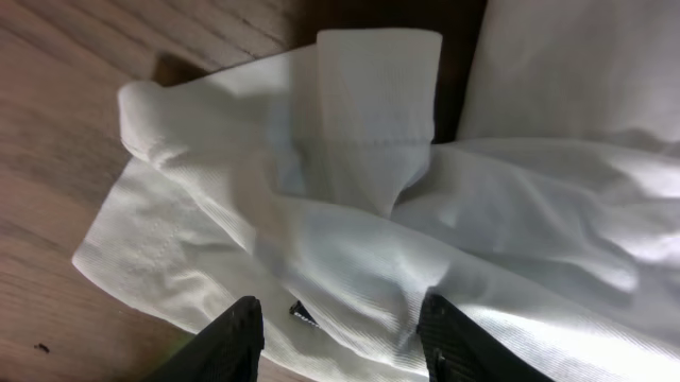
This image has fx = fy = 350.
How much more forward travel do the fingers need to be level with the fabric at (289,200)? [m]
0.010 m
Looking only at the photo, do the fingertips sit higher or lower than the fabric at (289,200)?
lower
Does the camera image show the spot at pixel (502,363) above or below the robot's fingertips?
below
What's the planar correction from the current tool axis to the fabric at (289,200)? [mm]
13 mm to the left and 30 mm up
